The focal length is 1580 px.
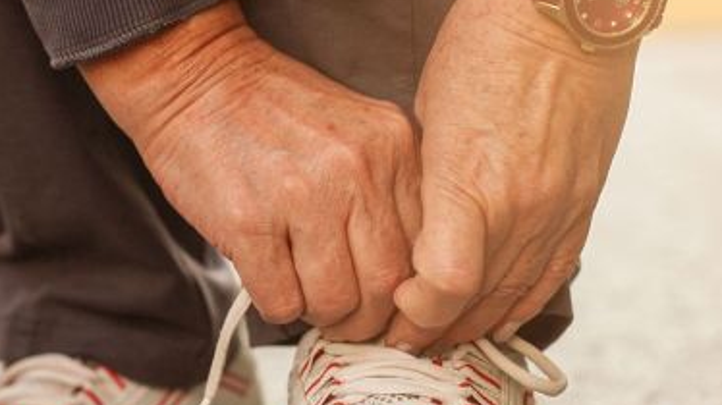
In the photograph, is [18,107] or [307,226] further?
[18,107]

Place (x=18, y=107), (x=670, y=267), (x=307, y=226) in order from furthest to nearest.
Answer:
(x=670, y=267)
(x=18, y=107)
(x=307, y=226)

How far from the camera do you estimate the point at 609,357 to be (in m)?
1.95

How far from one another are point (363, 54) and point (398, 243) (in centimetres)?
17

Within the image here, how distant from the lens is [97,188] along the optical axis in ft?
4.15

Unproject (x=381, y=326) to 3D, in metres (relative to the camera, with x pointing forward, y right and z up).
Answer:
(1.08, 0.01, -0.09)

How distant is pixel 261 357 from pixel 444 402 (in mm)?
1166

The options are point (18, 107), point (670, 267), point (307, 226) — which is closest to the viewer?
point (307, 226)

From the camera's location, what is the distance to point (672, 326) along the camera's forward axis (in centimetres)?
212

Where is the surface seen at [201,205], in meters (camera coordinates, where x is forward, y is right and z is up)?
(1.07, -0.11, 0.00)

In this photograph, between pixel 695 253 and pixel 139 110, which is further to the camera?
pixel 695 253

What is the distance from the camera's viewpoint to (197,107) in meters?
1.07

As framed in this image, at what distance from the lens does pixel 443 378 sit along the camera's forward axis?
108 centimetres

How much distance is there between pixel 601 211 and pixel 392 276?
97.0 inches

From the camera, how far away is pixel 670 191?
3658 mm

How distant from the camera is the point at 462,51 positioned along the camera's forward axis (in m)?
1.05

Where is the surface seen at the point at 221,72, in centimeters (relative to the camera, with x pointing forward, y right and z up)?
(108, -10, 9)

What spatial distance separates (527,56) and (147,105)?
0.26 meters

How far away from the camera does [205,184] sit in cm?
106

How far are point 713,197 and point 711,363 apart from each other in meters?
1.68

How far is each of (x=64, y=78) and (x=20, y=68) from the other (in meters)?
0.04

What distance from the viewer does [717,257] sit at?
8.83ft
